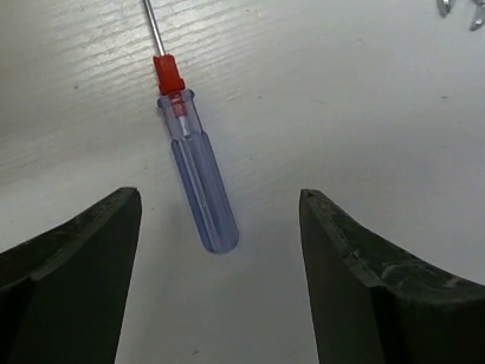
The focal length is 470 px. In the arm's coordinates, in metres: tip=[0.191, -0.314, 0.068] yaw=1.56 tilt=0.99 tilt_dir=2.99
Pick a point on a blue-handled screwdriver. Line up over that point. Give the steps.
Blue-handled screwdriver: pixel (192, 149)
Going straight down, the gripper lands at: (199, 196)
Gap right in the picture ≈ -0.003 m
Gap up in the picture ≈ 0.020 m
Picture right, in the arm's axes = (cos(yaw), sin(yaw)) = (cos(1.56), sin(1.56)) = (0.011, 1.000)
Picture up, in the arm's axes = (-sin(yaw), cos(yaw)) = (-1.000, 0.011)
Move = gap right · picture right + gap up · picture up = -0.003 · (0.011, 1.000) + 0.020 · (-1.000, 0.011) = (-0.020, -0.003) m
Target = tip + move = (0.191, -0.314) + (-0.020, -0.003) = (0.171, -0.317) m
Distance to move = √((-0.020)² + (-0.003)²) = 0.02022 m
Lined up to begin with (within 0.02 m)? 0.02022 ≥ 0.02, so no
